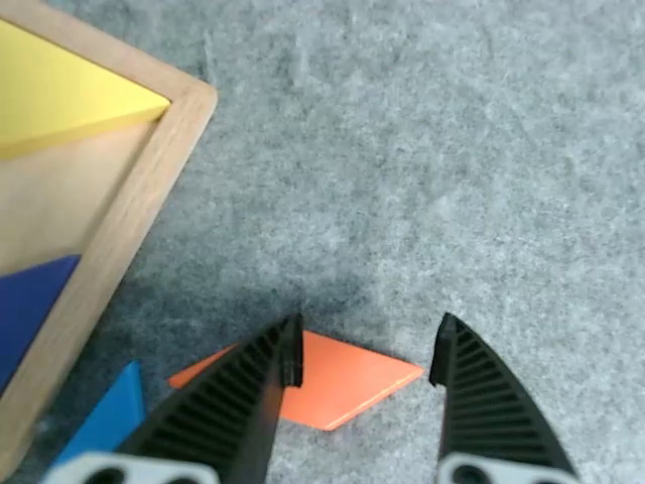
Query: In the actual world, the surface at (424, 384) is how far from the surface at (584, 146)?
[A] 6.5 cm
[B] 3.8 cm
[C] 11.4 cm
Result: C
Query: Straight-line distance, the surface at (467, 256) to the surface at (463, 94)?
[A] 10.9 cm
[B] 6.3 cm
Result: B
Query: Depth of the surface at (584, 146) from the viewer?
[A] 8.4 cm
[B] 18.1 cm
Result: B
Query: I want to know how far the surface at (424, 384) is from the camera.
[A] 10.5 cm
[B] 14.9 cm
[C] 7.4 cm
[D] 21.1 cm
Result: B
